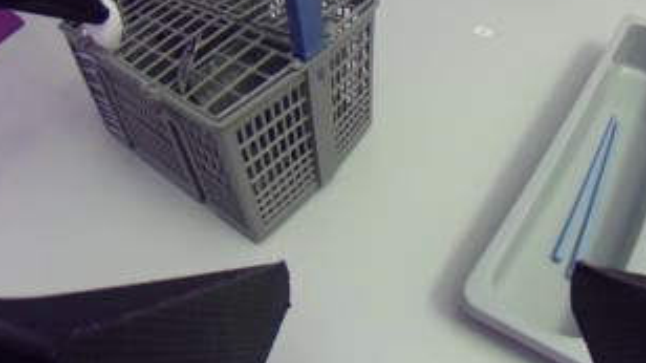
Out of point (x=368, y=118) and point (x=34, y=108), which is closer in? Point (x=368, y=118).
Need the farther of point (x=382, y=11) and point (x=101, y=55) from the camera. Point (x=382, y=11).
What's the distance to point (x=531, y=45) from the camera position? ~17.9 inches.
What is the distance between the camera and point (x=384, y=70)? ~17.3 inches.
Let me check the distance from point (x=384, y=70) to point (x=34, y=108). ~15.3 inches.
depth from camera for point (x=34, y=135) ~17.0 inches.
